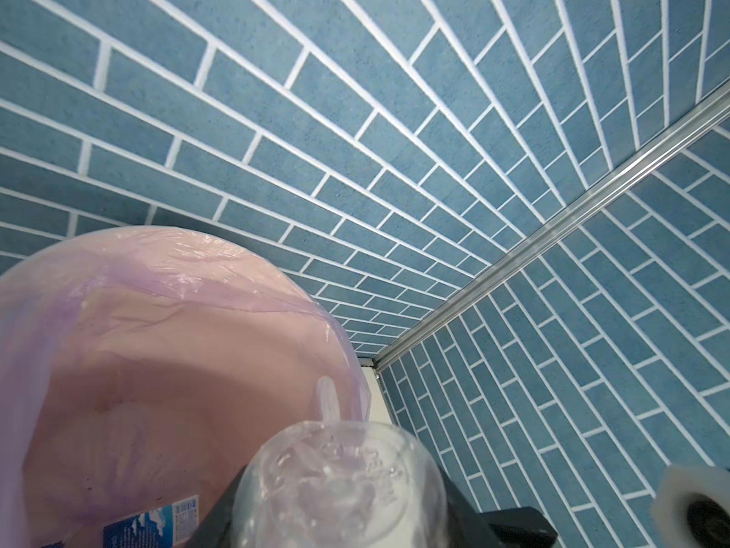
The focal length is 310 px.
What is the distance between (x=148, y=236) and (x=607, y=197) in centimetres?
72.6

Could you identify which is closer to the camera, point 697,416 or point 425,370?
point 697,416

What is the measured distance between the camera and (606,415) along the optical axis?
0.548 metres

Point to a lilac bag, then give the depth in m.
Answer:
[149, 266], 0.263 m

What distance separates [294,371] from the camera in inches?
13.43

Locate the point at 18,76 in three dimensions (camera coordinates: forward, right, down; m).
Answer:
(0.218, -0.257, -0.137)

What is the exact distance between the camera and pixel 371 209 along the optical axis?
1.482 ft

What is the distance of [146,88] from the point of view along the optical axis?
9.98 inches

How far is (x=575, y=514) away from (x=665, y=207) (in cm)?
51.3

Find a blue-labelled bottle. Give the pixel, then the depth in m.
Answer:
[149,522], 0.288 m

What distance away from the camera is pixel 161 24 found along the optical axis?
231mm

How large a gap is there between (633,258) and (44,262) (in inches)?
30.42

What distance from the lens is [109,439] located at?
357 millimetres

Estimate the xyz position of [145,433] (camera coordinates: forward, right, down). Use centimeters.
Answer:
(38.6, -30.5, 20.6)

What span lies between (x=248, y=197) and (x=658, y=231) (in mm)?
660

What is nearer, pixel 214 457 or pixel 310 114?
pixel 310 114

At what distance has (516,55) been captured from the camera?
36.4 centimetres

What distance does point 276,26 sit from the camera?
0.260 metres
